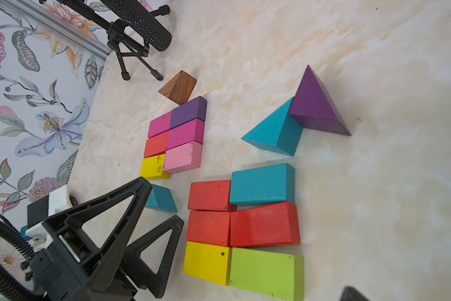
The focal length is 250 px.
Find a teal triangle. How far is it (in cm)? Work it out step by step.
Pixel: (274, 135)
Endpoints: (266, 117), (294, 152)
Apparent size = sqrt((294 - 266)^2 + (152 - 117)^2) = 45 px
Real size ≈ 3.8 cm
Depth = focal length * real size / apparent size = 250 * 3.8 / 45 = 21.1 cm
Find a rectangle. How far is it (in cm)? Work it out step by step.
Pixel: (266, 273)
Endpoints: (230, 269), (304, 279)
Apparent size = sqrt((304 - 230)^2 + (279 - 269)^2) = 75 px
Real size ≈ 6.1 cm
Depth = focal length * real size / apparent size = 250 * 6.1 / 75 = 20.3 cm
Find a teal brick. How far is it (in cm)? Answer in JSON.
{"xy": [261, 185], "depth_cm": 22.2}
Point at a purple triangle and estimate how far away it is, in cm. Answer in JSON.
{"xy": [314, 111], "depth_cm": 19.1}
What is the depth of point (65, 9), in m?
0.724
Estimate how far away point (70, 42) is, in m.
0.793
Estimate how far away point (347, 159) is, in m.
0.193
